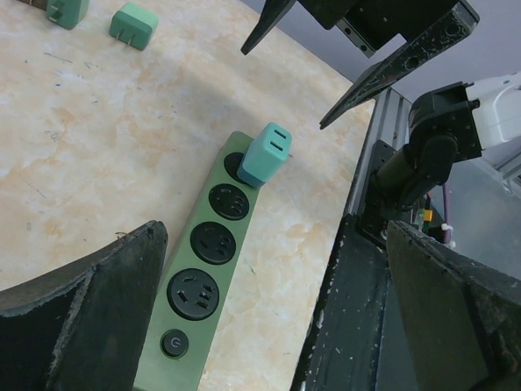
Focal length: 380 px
Horizontally, the gripper falls on this side of the plug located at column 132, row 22 in the photo: right
In the image, the sideways direction away from the green power strip for the gripper is right.
The way the plug must go, vertically in the frame, to land at the green power strip is down.
Pushing the plug to the green power strip moves it, in depth from the camera, closer
